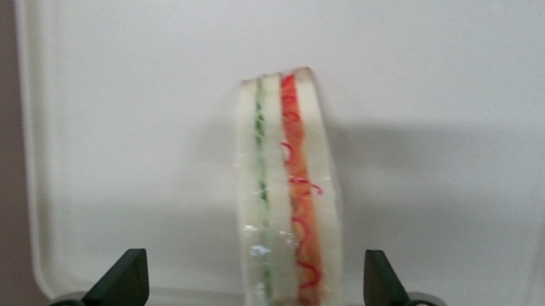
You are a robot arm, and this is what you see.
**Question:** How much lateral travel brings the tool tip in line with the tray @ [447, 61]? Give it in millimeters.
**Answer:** Right: 117 mm.

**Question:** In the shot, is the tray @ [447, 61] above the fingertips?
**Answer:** Yes.

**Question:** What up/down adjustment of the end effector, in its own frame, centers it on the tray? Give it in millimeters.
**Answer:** Up: 88 mm.

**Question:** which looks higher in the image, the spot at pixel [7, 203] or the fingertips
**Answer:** The spot at pixel [7, 203].

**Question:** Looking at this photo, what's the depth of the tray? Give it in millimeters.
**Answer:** 238 mm.

